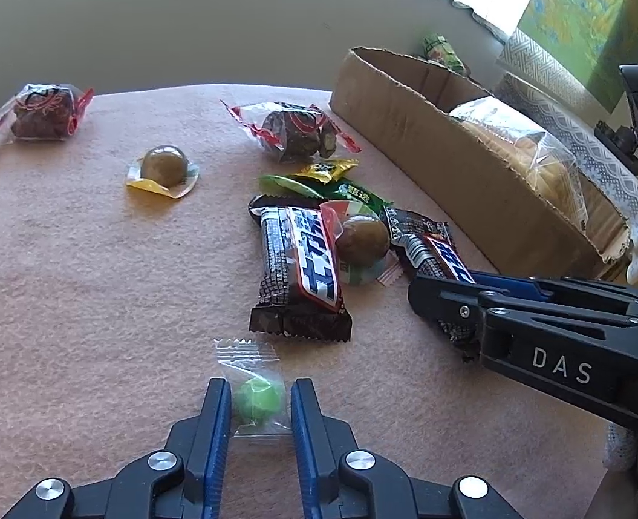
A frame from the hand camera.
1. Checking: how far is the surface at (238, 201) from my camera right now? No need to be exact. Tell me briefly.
The surface at (238, 201) is at a depth of 19 centimeters.
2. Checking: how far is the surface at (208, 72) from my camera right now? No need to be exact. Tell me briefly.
The surface at (208, 72) is at a depth of 64 centimeters.
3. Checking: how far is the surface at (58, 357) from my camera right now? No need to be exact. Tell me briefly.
The surface at (58, 357) is at a depth of 11 centimeters.
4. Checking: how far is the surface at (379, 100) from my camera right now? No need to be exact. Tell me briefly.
The surface at (379, 100) is at a depth of 26 centimeters.
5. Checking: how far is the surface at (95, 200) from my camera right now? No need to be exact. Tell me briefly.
The surface at (95, 200) is at a depth of 16 centimeters.
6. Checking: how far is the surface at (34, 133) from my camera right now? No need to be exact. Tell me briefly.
The surface at (34, 133) is at a depth of 17 centimeters.
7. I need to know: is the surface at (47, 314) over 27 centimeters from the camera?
no
